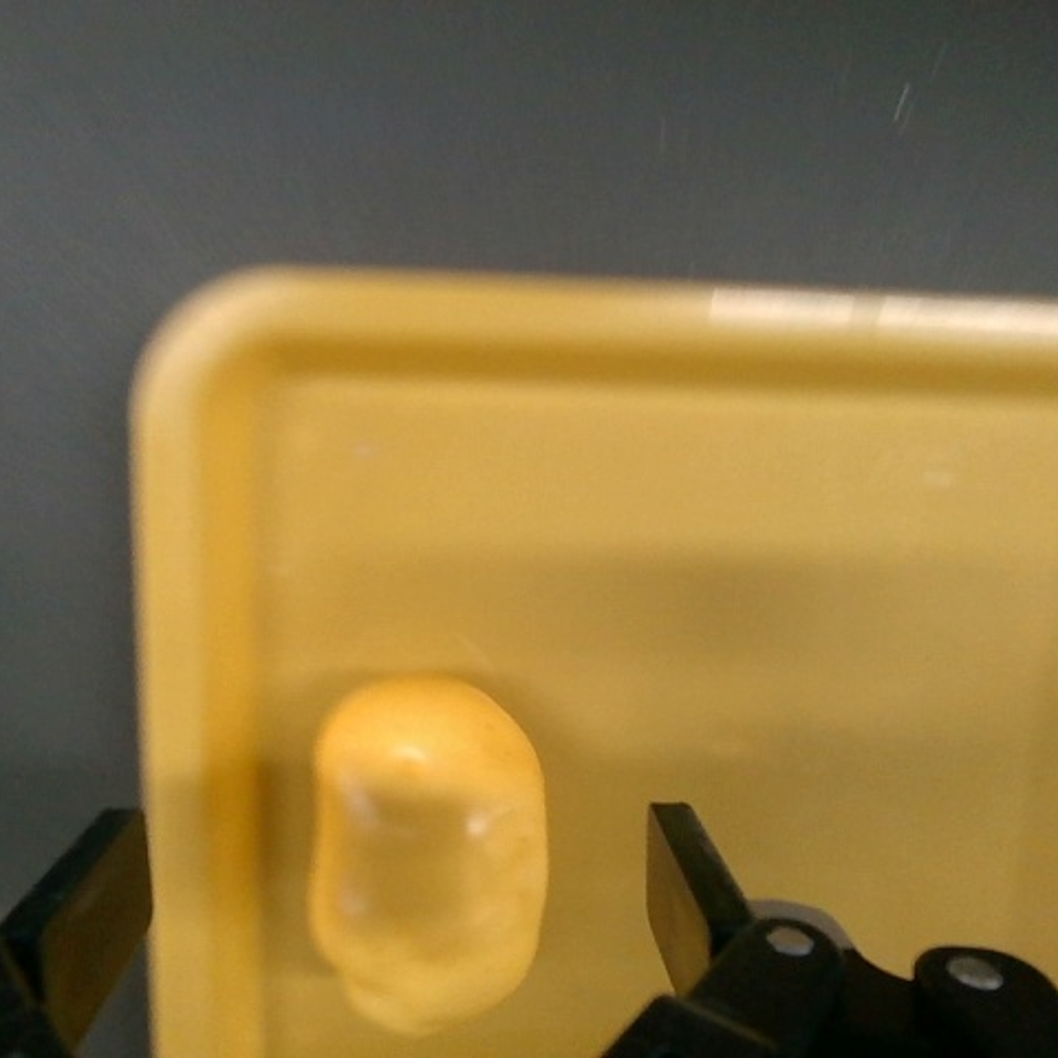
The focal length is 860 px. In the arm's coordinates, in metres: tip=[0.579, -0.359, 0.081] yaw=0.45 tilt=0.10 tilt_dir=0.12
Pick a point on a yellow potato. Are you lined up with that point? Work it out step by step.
Yellow potato: at (424, 871)
Going straight down, the gripper lands at: (393, 769)
Gap right in the picture ≈ 0.007 m
Gap up in the picture ≈ -0.025 m
Picture right, in the arm's axes = (cos(yaw), sin(yaw)) = (cos(0.45), sin(0.45)) = (0.900, 0.435)
Picture up, in the arm's axes = (-sin(yaw), cos(yaw)) = (-0.435, 0.900)
Move = gap right × picture right + gap up × picture up = 0.007 × (0.900, 0.435) + (-0.025) × (-0.435, 0.900) = (0.017, -0.019) m
Target = tip + move = (0.579, -0.359) + (0.017, -0.019) = (0.596, -0.378) m
Length of the move = √(0.017² + (-0.019)²) = 0.025 m
Lined up (within 0.02 m)? 0.025 ≥ 0.02, so no
